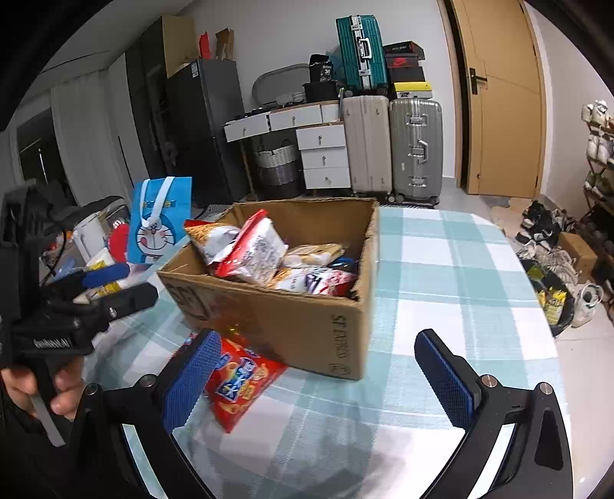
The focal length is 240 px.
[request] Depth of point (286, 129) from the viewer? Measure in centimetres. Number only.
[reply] 184.4
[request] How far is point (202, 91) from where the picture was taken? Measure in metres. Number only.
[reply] 1.532
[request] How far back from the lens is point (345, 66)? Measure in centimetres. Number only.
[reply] 128.0
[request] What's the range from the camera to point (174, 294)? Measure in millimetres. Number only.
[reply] 230
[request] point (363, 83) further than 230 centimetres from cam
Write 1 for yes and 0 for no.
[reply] 0
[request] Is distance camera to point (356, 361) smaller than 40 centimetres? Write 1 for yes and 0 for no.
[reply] 1
